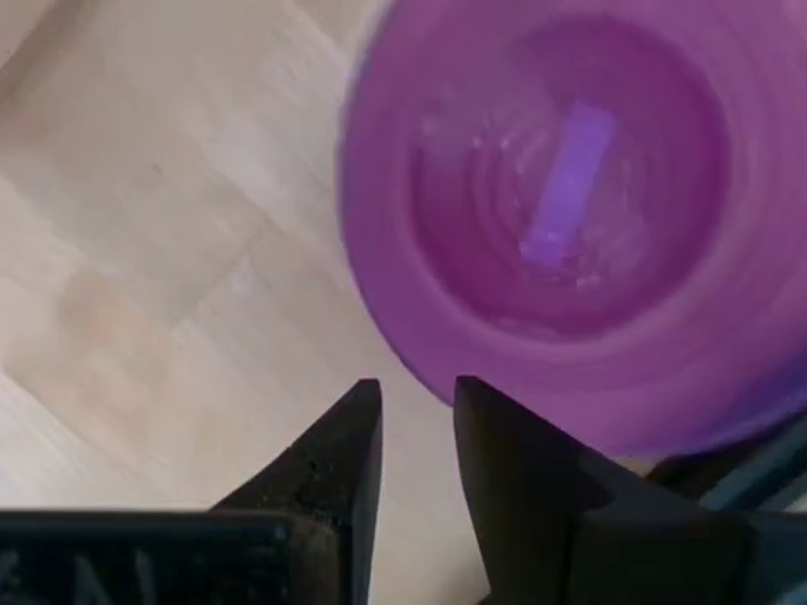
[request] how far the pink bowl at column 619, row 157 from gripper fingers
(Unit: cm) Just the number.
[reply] 9.2
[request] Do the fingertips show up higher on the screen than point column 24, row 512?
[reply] yes
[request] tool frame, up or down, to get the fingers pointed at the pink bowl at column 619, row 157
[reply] up
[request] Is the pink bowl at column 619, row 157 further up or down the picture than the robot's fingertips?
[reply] up
